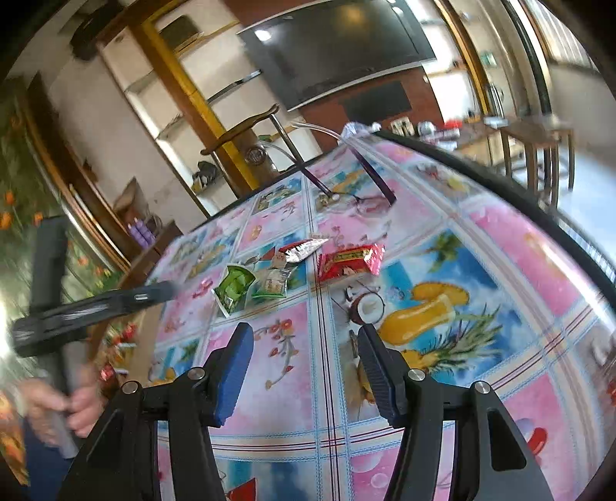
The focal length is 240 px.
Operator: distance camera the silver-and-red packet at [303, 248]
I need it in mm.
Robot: Approximately 266mm.
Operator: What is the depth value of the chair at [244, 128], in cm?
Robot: Approximately 98.9cm.
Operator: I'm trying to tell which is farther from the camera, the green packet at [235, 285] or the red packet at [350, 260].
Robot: The green packet.
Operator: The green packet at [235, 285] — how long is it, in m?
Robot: Approximately 0.059m.
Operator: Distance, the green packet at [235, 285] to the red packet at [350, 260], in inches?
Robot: Approximately 5.6in.
